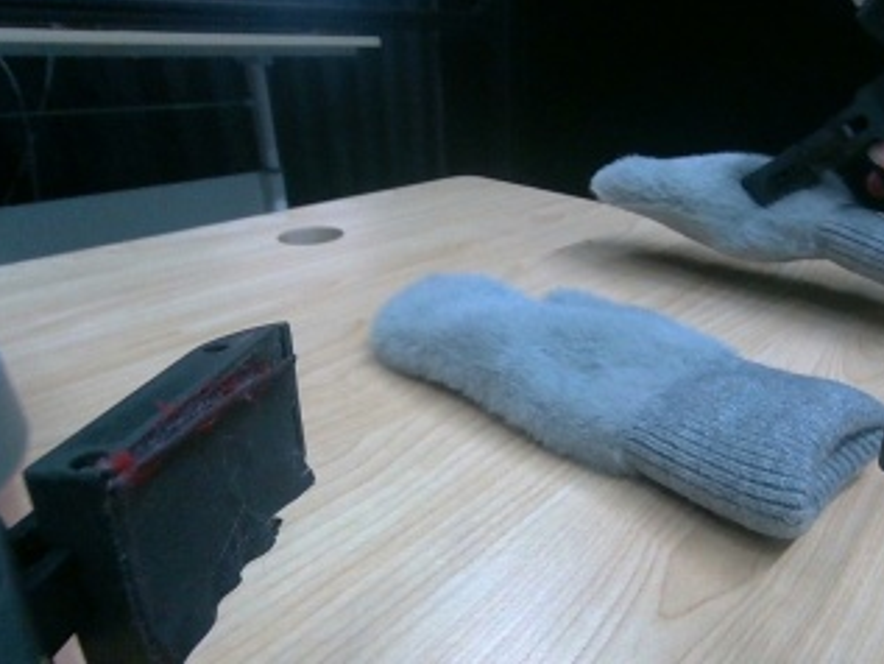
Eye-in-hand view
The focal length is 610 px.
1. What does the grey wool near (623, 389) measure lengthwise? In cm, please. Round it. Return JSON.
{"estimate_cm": 21}
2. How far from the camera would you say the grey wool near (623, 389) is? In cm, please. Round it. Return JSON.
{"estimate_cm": 23}
